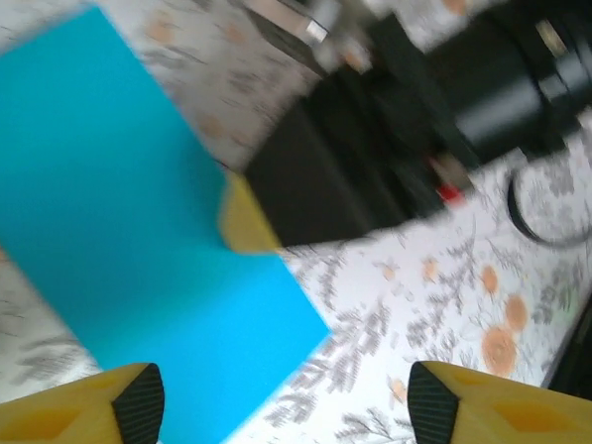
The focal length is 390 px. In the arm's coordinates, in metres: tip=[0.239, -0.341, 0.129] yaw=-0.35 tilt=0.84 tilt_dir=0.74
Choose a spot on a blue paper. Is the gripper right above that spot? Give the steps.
Blue paper: at (88, 177)
Where the gripper would land: (184, 363)
Gap right in the picture ≈ -0.050 m
Gap up in the picture ≈ 0.085 m
Picture right, in the arm's axes = (cos(yaw), sin(yaw)) = (cos(-0.35), sin(-0.35)) = (0.939, -0.343)
Picture up, in the arm's axes = (-sin(yaw), cos(yaw)) = (0.343, 0.939)
Move = gap right × picture right + gap up × picture up = -0.050 × (0.939, -0.343) + 0.085 × (0.343, 0.939) = (-0.018, 0.097) m
Target = tip + move = (0.239, -0.341) + (-0.018, 0.097) = (0.221, -0.244) m
Length of the move = √((-0.018)² + 0.097²) = 0.099 m
Lined up (within 0.02 m)? 0.099 ≥ 0.02, so no
